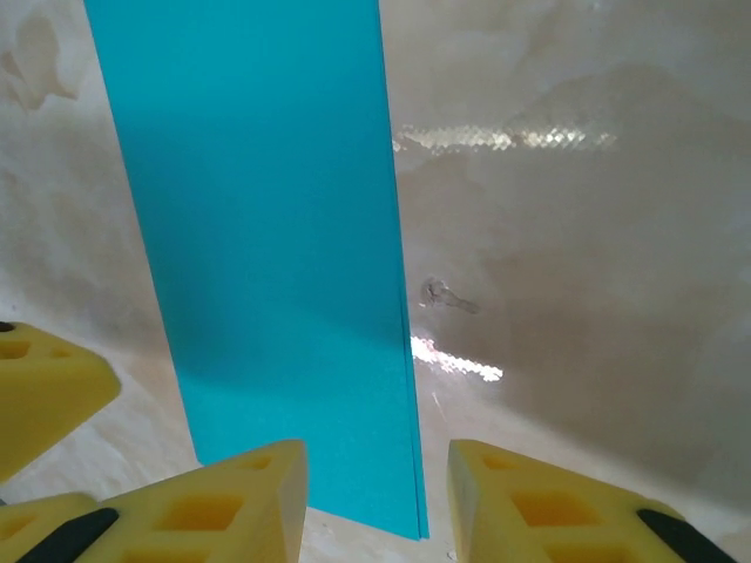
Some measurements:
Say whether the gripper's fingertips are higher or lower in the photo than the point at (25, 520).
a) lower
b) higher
b
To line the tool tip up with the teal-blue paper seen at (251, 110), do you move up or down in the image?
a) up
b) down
a
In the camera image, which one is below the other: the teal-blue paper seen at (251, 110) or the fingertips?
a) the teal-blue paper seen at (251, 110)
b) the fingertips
b
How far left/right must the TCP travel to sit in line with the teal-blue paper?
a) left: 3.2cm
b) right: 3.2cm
a
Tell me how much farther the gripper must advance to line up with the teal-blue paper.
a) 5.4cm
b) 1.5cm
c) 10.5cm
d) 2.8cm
a
